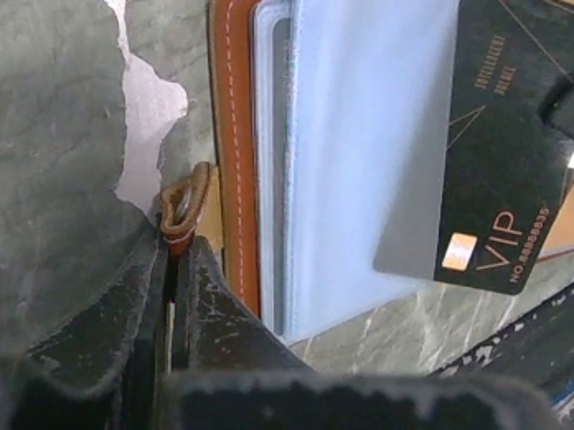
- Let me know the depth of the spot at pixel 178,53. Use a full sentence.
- From where the picture was taken, the spot at pixel 178,53 is about 13.7 cm away.
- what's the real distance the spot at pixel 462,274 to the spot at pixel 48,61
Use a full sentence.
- The segment joining the spot at pixel 462,274 and the spot at pixel 48,61 has a length of 13.8 cm.
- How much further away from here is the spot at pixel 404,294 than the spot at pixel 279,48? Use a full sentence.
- The front-to-back separation from the spot at pixel 279,48 back to the spot at pixel 404,294 is 5.7 cm.
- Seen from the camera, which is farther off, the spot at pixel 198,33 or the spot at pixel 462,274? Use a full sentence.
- Ranking the spot at pixel 198,33 and the spot at pixel 462,274 by depth, the farther comes out as the spot at pixel 462,274.
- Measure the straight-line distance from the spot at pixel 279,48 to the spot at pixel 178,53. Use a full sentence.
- The spot at pixel 279,48 and the spot at pixel 178,53 are 2.2 cm apart.
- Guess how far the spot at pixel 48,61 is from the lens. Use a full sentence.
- The spot at pixel 48,61 is at a depth of 11.9 cm.
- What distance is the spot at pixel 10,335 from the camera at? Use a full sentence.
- Seen from the camera, the spot at pixel 10,335 lies at a depth of 13.5 cm.
